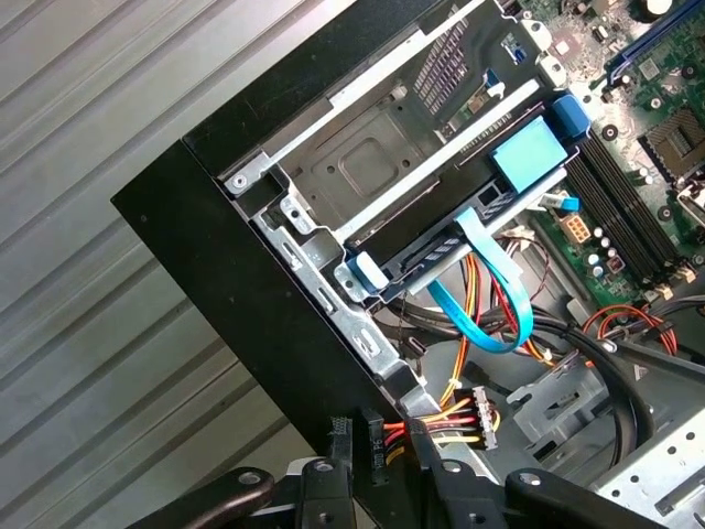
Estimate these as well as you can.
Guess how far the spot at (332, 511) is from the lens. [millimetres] 89 mm
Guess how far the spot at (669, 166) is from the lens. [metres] 0.321 m
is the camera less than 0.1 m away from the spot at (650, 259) no
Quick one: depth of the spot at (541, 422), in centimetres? 28.8 cm
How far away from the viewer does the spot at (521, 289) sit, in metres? 0.172 m
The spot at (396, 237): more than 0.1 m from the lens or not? yes
